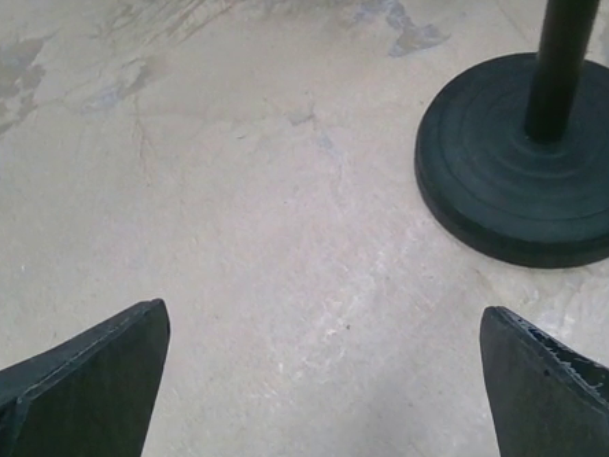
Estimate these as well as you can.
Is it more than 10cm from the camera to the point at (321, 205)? Yes
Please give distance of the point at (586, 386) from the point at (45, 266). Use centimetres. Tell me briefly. Straight-line distance, the point at (586, 386) to the point at (45, 266): 25.0cm.
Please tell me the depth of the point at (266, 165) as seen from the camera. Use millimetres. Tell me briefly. Along the camera's viewing axis, the point at (266, 165) is 287mm out.
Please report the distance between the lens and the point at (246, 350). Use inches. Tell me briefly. The point at (246, 350) appears at a camera distance of 9.4in.
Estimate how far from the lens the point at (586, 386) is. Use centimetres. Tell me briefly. Relative to the camera, the point at (586, 386) sits at a depth of 8.9cm.
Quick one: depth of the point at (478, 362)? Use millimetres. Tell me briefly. From the viewpoint of this photo, the point at (478, 362) is 218mm away.
